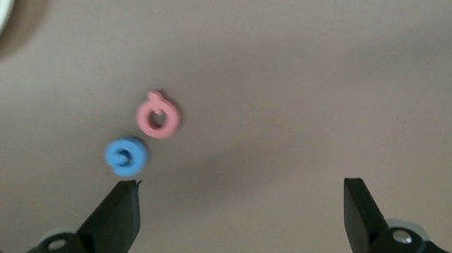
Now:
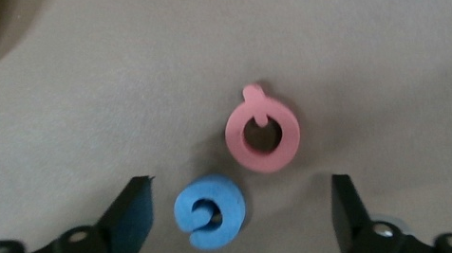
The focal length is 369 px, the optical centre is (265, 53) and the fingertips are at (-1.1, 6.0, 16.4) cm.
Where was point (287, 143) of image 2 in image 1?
[170, 124]
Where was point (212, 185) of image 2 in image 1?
[127, 143]
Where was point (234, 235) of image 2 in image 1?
[140, 170]
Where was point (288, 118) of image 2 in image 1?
[173, 112]
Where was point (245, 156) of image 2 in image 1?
[147, 129]
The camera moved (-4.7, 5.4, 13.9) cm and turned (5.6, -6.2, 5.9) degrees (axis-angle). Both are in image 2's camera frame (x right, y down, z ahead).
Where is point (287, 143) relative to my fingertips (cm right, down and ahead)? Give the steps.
Match in image 1: (170, 124)
Lens distortion: small
Corrected for the turn = (170, 124) rotated by (-5.6, 6.2, -5.9) degrees = (219, 168)
Disparity in x = 219 - 287 = -68 px
Pixels from centre = 219 - 265 = -46 px
Depth = (focal length * move right - pixels from centre * move ahead) / disparity = (369 * (-4.7) - (-46) * 13.9) / (-68) = (-1734.3 - (-639.4)) / (-68) = -1094.9 / (-68) = 16.1 cm
Right of the camera = (x - centre x) * depth / focal length = (287 - 265) * 16.1 / 369 = 1.0 cm
Down from the camera = (y - centre y) * depth / focal length = (143 - 53) * 16.1 / 369 = 3.9 cm
From the fingertips = (right, down, depth) - fingertips = (1.0, 3.9, 16.1) - (-1.1, 6.0, 16.4) = (2.1, -2.1, -0.3) cm
Is that point where the fingertips would close? no
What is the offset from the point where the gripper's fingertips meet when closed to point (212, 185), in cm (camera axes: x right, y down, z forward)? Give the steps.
Match in image 1: (127, 143)
Lens distortion: small
Corrected for the turn = (127, 143) rotated by (-5.6, 6.2, -5.9) degrees = (179, 190)
Disparity in x = 179 - 212 = -33 px
Pixels from centre = 179 - 265 = -86 px
Depth = (focal length * move right - pixels from centre * move ahead) / disparity = (369 * (-4.7) - (-86) * 13.9) / (-33) = (-1734.3 - (-1195.4)) / (-33) = -538.9 / (-33) = 16.3 cm
Right of the camera = (x - centre x) * depth / focal length = (212 - 265) * 16.3 / 369 = -2.3 cm
Down from the camera = (y - centre y) * depth / focal length = (185 - 53) * 16.3 / 369 = 5.8 cm
From the fingertips = (right, down, depth) - fingertips = (-2.3, 5.8, 16.3) - (-1.1, 6.0, 16.4) = (-1.2, -0.2, -0.1) cm
Is that point where the fingertips would close? yes
